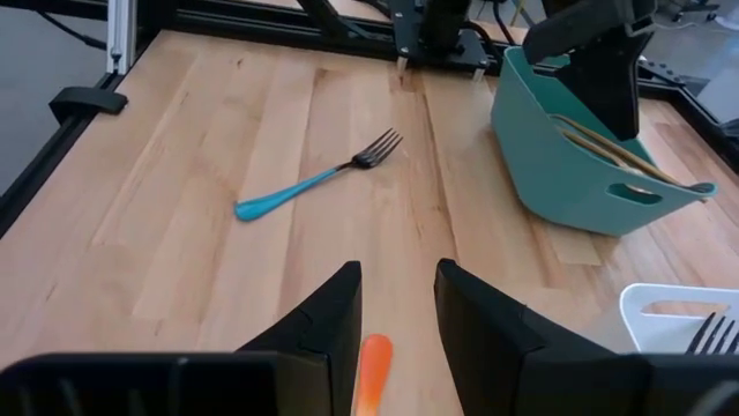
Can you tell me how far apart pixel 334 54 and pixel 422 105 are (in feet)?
0.47

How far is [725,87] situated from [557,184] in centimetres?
206.5

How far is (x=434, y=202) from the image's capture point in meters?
0.35

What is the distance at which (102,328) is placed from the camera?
0.23m

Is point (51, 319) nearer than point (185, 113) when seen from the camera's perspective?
Yes

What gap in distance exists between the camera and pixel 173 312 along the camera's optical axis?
0.802ft

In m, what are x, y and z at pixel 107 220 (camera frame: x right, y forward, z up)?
(-0.196, 0.281, -0.008)

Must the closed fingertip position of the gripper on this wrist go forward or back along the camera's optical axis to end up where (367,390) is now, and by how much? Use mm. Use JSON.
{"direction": "forward", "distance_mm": 121}

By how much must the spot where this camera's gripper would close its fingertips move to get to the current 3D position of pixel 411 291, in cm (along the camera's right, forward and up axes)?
(2.3, 17.3, -4.3)

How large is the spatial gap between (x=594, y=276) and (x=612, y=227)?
0.05 meters

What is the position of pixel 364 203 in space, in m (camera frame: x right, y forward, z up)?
(-0.002, 0.332, 0.005)

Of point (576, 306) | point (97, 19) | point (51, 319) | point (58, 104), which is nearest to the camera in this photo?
point (51, 319)

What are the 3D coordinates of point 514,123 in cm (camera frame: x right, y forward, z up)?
(14.4, 36.4, 8.5)

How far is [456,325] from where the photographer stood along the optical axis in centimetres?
8.8

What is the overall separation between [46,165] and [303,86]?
0.25 meters

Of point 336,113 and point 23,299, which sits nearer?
point 23,299

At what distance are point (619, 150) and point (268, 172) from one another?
1.075 ft

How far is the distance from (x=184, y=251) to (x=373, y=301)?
0.14 meters

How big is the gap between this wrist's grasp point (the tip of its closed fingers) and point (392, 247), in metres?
0.20

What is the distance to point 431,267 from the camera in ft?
0.98

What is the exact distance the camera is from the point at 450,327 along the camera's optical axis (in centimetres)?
9.2

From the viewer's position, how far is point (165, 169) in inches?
12.70

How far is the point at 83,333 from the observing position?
22.8cm

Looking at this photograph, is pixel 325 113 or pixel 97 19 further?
pixel 97 19

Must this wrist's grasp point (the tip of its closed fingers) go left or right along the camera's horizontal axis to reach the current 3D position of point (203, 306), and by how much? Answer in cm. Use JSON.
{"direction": "left", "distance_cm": 11.9}

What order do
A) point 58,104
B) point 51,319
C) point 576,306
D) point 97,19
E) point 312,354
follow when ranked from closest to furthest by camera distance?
point 312,354
point 51,319
point 576,306
point 58,104
point 97,19

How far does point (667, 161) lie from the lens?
45.1cm
